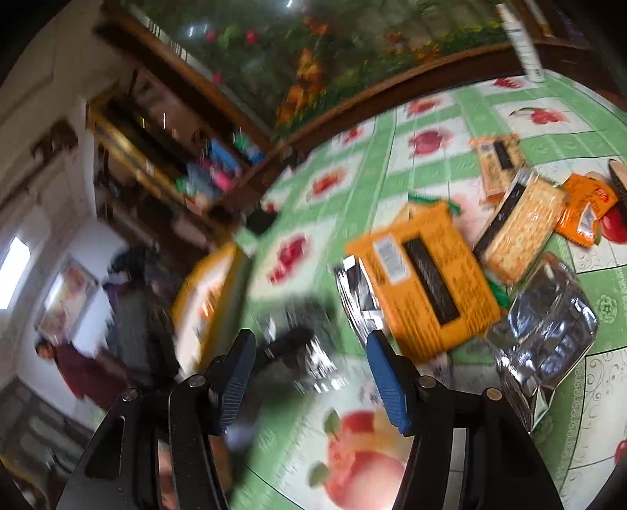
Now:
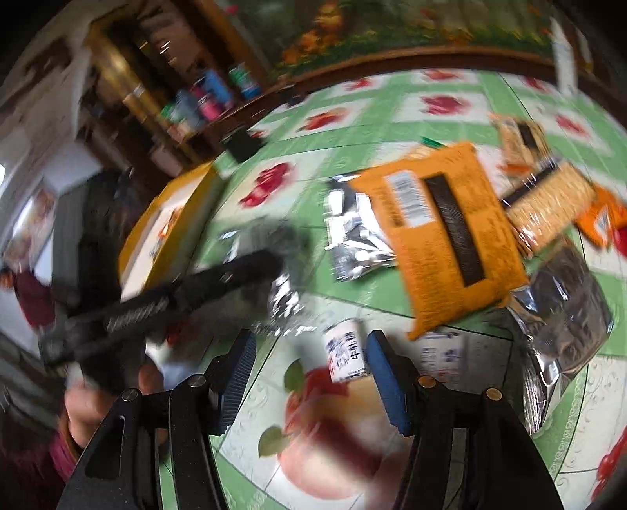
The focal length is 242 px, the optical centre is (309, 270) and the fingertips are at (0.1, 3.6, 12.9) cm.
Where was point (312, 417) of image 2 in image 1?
[348, 452]
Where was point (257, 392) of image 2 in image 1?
[303, 437]
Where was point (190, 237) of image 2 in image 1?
[229, 316]
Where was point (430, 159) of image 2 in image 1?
[409, 224]
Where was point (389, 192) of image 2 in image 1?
[376, 258]
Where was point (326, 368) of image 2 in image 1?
[355, 412]
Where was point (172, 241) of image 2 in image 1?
[216, 322]
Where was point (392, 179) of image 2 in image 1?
[379, 246]
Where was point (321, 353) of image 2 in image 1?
[351, 401]
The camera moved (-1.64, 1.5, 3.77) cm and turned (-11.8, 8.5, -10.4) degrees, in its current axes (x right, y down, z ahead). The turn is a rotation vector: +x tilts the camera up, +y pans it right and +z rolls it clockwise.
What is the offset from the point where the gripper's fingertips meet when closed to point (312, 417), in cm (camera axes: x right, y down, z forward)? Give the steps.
In image 1: (348, 452)
Lens distortion: too large to triangulate
Depth ≈ 12.1 cm
Right of the camera ≈ 0.2 cm
Down from the camera ≈ 8.5 cm
Offset = (right, down, depth) - fingertips = (0.2, 8.5, 12.1) - (0.1, 3.6, 12.9) = (0.1, 4.9, -0.8) cm
Between the fingers? no
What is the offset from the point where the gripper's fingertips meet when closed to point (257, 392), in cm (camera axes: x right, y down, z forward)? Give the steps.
In image 1: (303, 437)
Lens distortion: too large to triangulate
Depth ≈ 14.4 cm
Right of the camera ≈ -3.5 cm
Down from the camera ≈ 8.1 cm
Offset = (right, down, depth) - fingertips = (-3.5, 8.1, 14.4) - (0.1, 3.6, 12.9) = (-3.6, 4.5, 1.5) cm
Between the fingers? no
